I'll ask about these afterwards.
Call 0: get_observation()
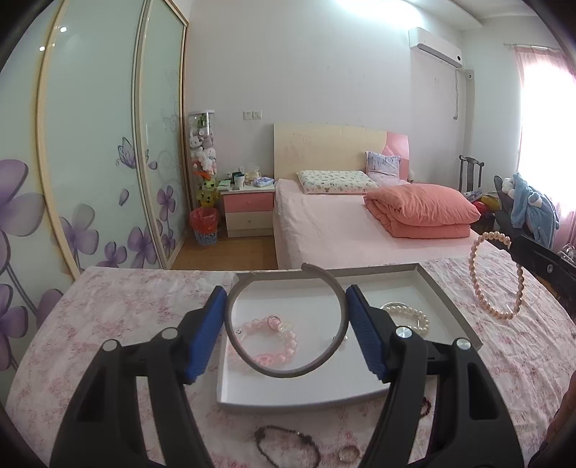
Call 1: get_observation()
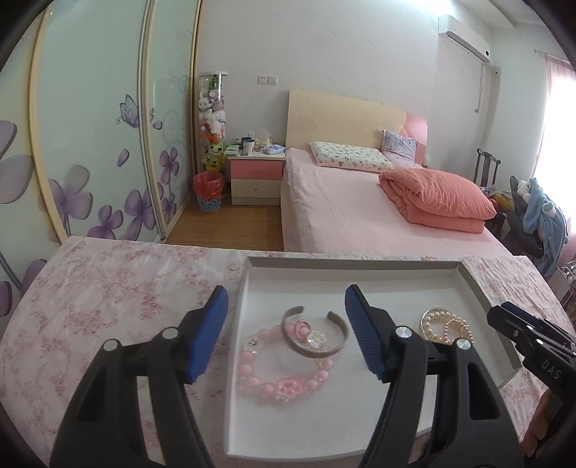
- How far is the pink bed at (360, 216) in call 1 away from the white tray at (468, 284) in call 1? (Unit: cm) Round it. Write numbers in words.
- Eighty-three centimetres.
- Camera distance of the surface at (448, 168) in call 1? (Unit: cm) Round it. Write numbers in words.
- Two hundred fourteen centimetres.
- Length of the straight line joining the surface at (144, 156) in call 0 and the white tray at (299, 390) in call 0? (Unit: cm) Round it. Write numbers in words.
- One hundred forty-eight centimetres.
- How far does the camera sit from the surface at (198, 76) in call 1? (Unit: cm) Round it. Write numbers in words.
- One hundred forty-nine centimetres.
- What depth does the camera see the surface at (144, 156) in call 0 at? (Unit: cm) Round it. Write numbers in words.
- One hundred fourteen centimetres.
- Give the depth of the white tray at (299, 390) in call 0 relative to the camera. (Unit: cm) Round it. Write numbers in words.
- Nineteen centimetres.
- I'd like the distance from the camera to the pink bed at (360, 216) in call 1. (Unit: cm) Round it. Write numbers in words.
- One hundred five centimetres.
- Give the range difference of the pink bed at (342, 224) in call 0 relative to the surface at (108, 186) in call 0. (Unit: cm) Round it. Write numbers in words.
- Forty-five centimetres.
